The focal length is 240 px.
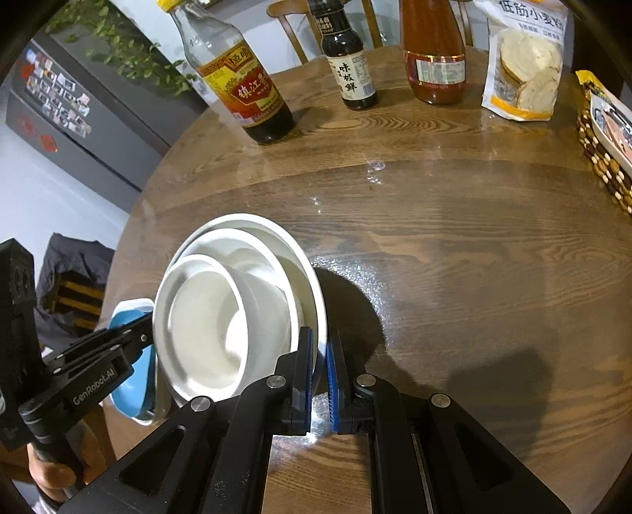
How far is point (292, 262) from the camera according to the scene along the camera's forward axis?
130 millimetres

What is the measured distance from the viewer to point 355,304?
0.17m

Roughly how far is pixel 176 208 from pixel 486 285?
38.4 cm

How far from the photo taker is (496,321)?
0.13 m

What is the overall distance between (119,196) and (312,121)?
5.297 ft

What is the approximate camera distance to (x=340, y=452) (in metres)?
0.14

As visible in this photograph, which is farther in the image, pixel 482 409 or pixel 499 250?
pixel 499 250

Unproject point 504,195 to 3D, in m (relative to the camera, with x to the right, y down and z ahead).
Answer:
(0.165, -0.065, 0.155)

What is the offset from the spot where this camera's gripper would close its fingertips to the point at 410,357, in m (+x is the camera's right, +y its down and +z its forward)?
(0.065, 0.022, 0.019)

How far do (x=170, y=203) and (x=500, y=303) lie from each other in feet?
1.41

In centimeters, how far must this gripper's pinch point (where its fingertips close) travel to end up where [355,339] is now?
4.9

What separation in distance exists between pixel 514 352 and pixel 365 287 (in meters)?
0.12

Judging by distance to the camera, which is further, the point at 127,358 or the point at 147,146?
the point at 147,146

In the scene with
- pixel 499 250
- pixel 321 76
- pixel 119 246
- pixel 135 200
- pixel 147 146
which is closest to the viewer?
pixel 499 250

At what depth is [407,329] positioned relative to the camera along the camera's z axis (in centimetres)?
15.6

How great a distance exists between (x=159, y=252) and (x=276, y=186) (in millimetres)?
195

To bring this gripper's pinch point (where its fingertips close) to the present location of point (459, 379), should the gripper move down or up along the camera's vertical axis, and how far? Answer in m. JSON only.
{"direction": "down", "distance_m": 0.036}

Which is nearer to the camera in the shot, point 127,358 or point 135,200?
point 127,358

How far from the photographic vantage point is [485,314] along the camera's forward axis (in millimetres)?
138

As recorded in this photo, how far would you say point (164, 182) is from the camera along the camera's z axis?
37.1cm

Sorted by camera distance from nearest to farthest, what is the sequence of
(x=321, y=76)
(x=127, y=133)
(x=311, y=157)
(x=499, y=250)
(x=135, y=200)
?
(x=499, y=250), (x=311, y=157), (x=321, y=76), (x=127, y=133), (x=135, y=200)

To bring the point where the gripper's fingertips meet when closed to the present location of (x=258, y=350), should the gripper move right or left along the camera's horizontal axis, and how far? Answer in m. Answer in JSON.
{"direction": "left", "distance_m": 0.027}

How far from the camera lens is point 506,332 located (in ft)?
0.42

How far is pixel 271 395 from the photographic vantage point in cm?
7.0

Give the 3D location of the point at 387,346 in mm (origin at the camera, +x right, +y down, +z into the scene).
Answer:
(51, 52, 157)

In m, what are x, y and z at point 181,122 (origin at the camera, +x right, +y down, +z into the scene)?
(-0.683, -0.761, 0.947)

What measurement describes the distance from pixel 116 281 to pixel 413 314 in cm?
46.0
